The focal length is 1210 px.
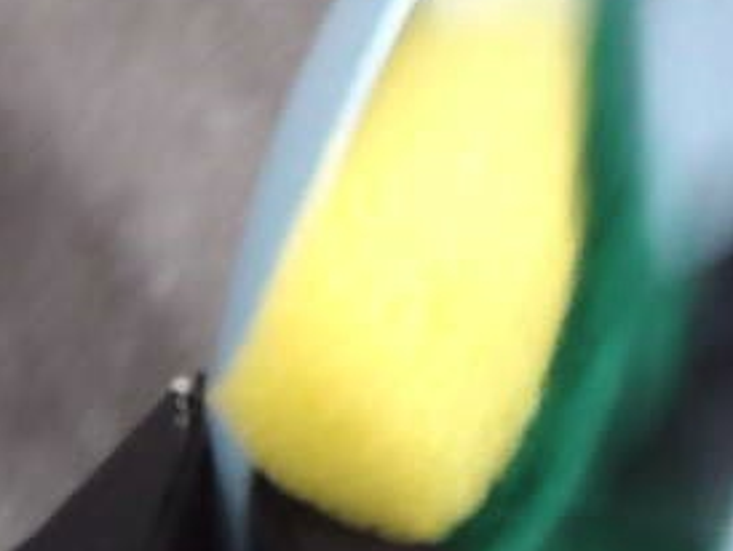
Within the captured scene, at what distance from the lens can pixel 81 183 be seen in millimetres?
285

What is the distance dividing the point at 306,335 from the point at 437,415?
0.02m

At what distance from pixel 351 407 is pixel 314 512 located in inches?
0.52

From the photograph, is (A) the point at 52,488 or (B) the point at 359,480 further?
(A) the point at 52,488

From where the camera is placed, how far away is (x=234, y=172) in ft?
1.03

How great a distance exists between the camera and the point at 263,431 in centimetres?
10.9

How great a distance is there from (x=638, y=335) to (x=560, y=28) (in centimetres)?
5.4

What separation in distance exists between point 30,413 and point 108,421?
19 mm

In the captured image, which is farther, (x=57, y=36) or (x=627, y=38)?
(x=57, y=36)

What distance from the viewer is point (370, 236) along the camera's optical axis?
0.387 ft

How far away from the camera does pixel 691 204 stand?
0.654ft

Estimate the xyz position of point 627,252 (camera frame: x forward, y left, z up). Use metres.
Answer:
(0.191, -0.039, 0.004)

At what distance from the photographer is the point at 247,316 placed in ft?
0.35

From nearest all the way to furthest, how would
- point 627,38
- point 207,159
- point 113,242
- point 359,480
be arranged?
point 359,480
point 627,38
point 113,242
point 207,159

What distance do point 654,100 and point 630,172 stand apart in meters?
0.01

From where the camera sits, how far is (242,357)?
0.350 ft

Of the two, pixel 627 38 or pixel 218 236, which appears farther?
pixel 218 236

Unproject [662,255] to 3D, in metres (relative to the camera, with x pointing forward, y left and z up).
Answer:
(0.197, -0.046, 0.003)

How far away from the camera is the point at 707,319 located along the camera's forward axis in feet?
0.67

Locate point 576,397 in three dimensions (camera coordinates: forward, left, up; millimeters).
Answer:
(186, -30, -18)

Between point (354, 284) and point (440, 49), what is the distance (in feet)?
0.12

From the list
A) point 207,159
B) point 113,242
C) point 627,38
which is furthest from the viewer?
point 207,159

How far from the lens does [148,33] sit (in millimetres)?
307
